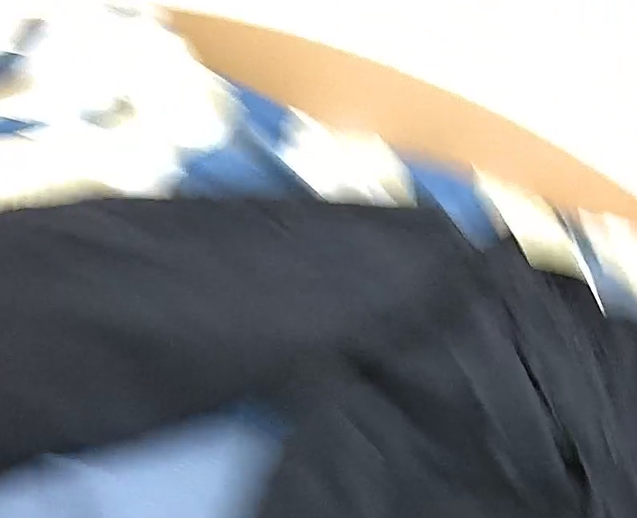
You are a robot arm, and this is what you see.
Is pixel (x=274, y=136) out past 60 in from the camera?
no
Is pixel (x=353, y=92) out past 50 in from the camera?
no
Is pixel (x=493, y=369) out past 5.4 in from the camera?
yes
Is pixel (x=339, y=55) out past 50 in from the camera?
no
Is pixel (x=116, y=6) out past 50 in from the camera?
no
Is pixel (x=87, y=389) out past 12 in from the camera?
no
